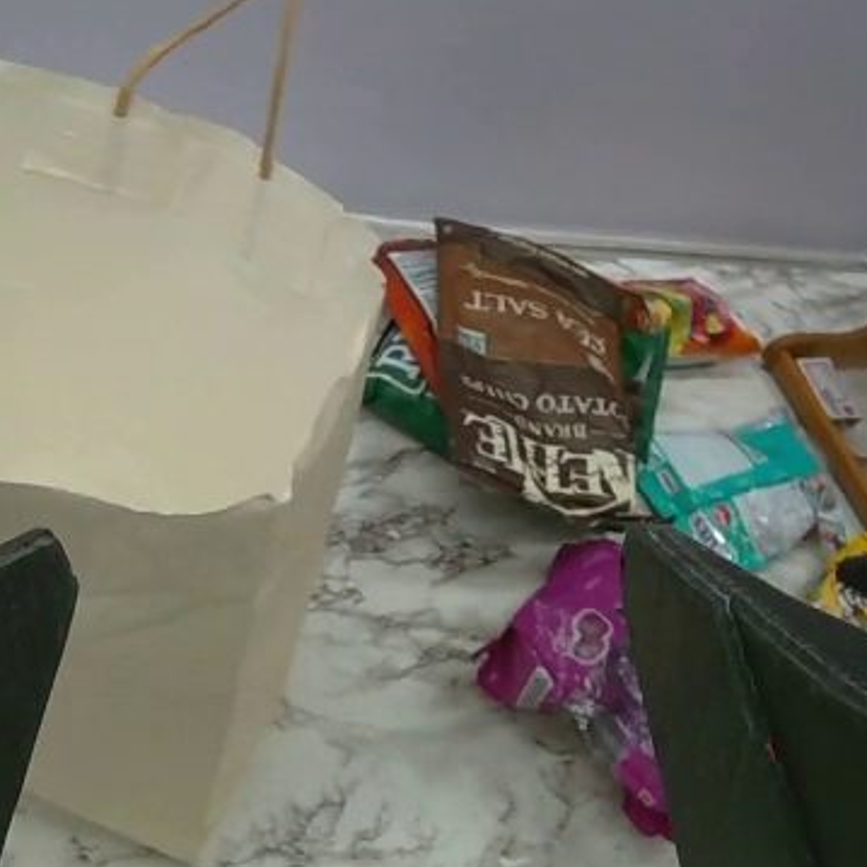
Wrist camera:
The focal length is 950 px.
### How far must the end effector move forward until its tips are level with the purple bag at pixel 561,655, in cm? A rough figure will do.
~17cm

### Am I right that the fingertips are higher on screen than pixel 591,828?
yes

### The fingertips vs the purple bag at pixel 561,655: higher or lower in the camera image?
higher

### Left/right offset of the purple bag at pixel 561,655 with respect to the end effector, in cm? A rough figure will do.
right 11cm

